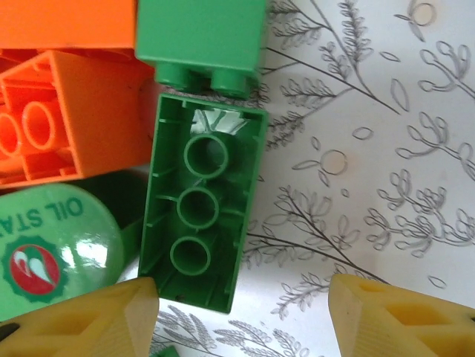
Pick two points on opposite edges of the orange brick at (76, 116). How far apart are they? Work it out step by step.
True span: about 3.2 cm
Edge pixels: (76, 54), (76, 178)
Span in the image = 178 - 54 = 124 px
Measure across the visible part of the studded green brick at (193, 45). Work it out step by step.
True span: about 3.2 cm
Edge pixels: (136, 43), (260, 49)
Span in the image = sqrt((260 - 136)^2 + (49 - 43)^2) = 124 px
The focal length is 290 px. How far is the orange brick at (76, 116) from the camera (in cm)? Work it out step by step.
Depth = focal length * true span / span in the image = 290 * 3.2 / 124 = 7.5 cm
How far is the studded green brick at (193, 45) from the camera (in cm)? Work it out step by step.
Depth = focal length * true span / span in the image = 290 * 3.2 / 124 = 7.5 cm
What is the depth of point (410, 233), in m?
0.104
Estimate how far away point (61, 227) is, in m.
0.083
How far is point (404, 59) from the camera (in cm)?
9.5
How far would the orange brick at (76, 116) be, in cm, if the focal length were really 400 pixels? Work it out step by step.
Depth = focal length * true span / span in the image = 400 * 3.2 / 124 = 10.3 cm
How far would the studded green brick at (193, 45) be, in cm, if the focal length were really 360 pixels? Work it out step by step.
Depth = focal length * true span / span in the image = 360 * 3.2 / 124 = 9.3 cm
